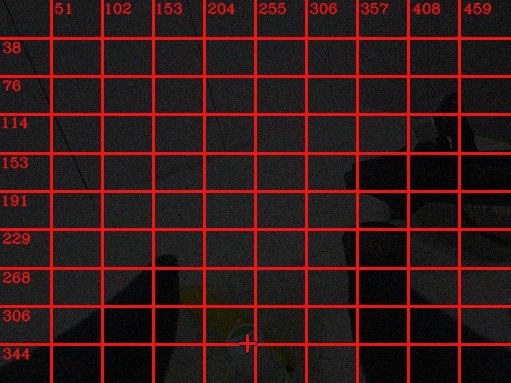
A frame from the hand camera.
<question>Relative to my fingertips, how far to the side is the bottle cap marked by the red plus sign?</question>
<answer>Left: 0.4 inches</answer>
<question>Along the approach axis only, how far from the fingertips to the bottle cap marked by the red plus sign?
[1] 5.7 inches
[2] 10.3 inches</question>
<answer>1</answer>
